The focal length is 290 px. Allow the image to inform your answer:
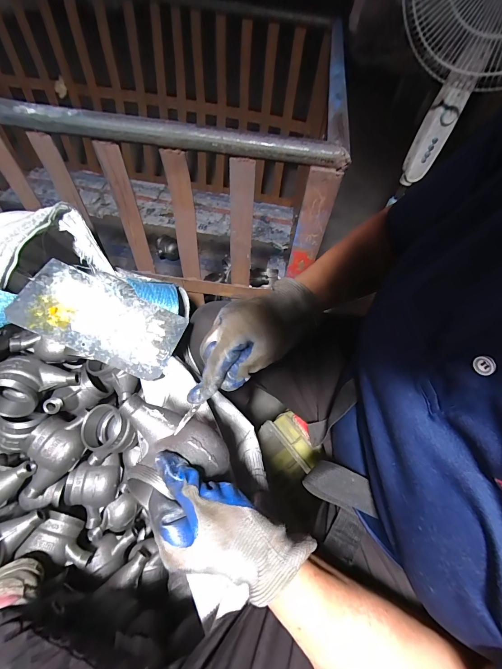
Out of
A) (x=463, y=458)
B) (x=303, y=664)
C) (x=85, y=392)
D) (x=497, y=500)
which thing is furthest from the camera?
(x=85, y=392)

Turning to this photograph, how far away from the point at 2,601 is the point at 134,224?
0.58 meters

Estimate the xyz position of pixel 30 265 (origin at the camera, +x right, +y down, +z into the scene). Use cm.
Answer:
(-42.6, -13.3, 56.0)

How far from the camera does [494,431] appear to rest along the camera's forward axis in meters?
0.16

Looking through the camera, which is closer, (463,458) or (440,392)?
(463,458)

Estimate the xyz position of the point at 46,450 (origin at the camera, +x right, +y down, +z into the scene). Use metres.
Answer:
(-0.340, 0.193, 0.482)

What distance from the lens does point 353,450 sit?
30.1 cm

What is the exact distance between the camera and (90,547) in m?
0.52

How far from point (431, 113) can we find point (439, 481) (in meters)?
0.94

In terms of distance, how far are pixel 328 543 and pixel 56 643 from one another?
30.5 cm

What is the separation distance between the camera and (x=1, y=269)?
1.320ft

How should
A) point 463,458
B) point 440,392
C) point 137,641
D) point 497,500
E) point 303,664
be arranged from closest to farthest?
point 497,500, point 463,458, point 440,392, point 303,664, point 137,641

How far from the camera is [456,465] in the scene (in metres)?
0.17

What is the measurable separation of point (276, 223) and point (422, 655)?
1.40m

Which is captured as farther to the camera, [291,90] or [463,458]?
[291,90]

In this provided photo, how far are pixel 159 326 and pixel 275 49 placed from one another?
1.22 m

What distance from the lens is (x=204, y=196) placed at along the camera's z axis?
1.46m

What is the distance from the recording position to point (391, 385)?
0.23 m

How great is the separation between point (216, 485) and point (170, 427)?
0.08 metres

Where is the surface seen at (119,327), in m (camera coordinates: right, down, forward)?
(-0.202, -0.011, 0.446)

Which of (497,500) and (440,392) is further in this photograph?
(440,392)

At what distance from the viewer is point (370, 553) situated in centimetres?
28.6

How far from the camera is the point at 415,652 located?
7.78 inches
